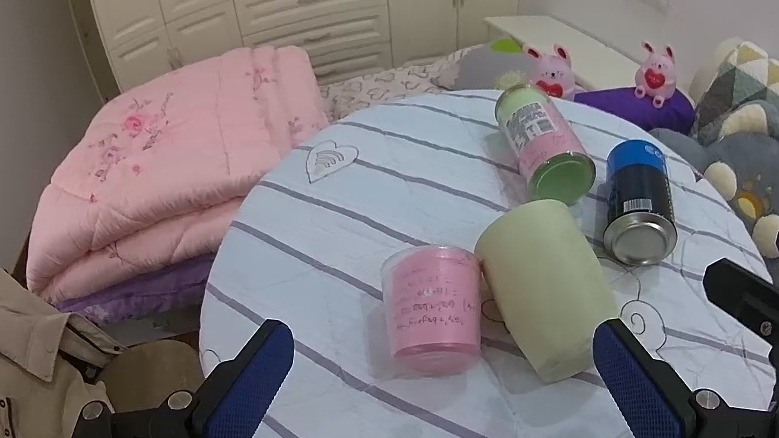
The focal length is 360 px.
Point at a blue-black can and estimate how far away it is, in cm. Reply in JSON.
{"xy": [637, 202], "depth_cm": 26.0}
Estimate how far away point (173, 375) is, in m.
0.462
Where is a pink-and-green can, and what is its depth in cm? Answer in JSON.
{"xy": [540, 142], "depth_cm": 31.3}
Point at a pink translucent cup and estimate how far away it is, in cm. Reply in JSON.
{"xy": [434, 308], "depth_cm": 20.7}
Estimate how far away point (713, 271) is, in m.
0.111
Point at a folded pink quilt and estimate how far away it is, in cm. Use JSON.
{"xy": [172, 160], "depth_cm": 67.2}
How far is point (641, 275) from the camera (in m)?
0.280
